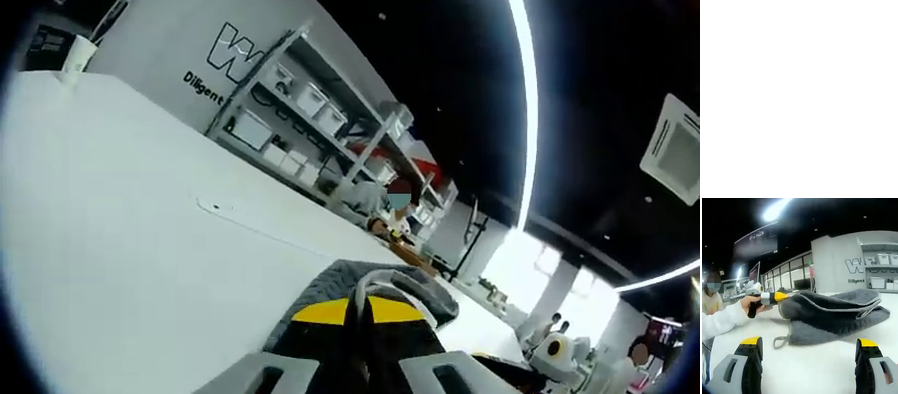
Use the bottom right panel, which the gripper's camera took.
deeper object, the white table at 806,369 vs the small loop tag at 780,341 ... the small loop tag
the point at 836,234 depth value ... 221.5 cm
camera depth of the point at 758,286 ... 32.9 cm
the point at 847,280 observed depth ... 236.9 cm
